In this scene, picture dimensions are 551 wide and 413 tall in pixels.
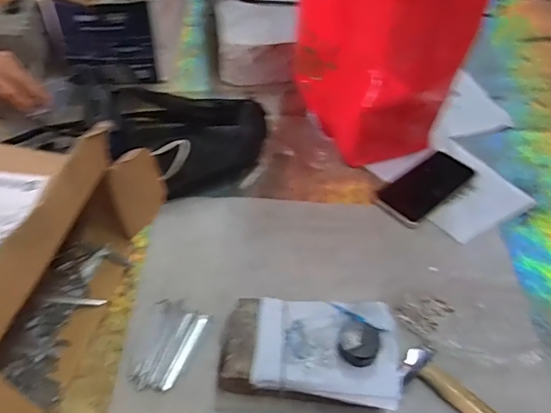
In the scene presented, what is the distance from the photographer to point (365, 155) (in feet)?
2.341

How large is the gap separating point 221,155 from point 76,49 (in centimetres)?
30.1

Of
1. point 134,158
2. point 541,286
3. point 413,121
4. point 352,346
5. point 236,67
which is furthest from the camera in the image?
point 236,67

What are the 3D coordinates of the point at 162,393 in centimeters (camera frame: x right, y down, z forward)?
(-11.4, 18.8, 48.3)

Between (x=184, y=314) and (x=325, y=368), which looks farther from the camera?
(x=184, y=314)

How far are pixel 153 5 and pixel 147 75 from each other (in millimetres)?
117

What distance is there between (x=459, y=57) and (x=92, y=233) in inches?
19.40

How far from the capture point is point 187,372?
500 mm

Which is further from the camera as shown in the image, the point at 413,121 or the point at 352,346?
the point at 413,121

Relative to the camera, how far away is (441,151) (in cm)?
72.0

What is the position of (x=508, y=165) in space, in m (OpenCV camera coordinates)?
(0.320, -0.056, 0.712)

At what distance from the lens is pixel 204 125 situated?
705mm

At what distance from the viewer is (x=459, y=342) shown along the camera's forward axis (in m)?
0.532

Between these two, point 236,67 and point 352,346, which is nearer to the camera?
point 352,346

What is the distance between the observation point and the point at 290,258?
1.932ft

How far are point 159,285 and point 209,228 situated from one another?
96 mm

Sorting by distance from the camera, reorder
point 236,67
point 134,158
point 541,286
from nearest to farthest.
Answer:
1. point 134,158
2. point 541,286
3. point 236,67

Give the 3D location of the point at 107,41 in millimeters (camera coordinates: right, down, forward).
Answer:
(-269, -262, 762)

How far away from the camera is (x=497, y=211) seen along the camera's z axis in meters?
0.680

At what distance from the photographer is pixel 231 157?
2.333 ft

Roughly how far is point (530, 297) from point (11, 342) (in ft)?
1.827

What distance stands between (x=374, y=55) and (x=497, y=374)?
0.372 m

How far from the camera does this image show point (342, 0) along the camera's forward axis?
0.556 metres
